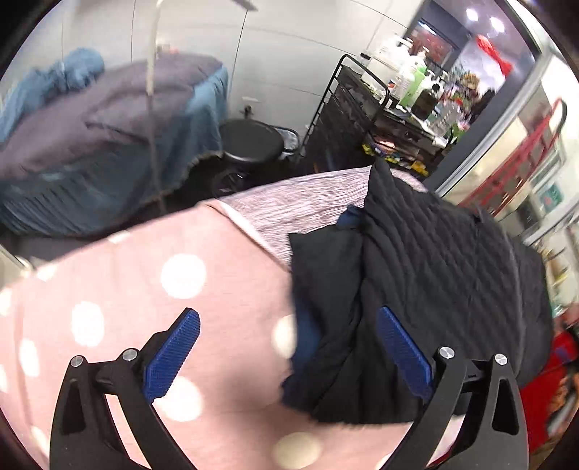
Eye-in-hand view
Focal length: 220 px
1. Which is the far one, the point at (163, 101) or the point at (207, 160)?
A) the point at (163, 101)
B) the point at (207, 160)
B) the point at (207, 160)
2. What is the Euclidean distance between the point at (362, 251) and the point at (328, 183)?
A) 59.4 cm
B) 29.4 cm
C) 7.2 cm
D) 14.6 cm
B) 29.4 cm
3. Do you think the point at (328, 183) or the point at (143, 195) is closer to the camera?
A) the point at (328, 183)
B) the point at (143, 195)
A) the point at (328, 183)
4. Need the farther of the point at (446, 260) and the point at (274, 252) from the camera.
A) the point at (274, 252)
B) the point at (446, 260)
A) the point at (274, 252)
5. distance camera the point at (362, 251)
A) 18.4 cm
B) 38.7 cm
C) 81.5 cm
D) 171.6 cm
A) 18.4 cm
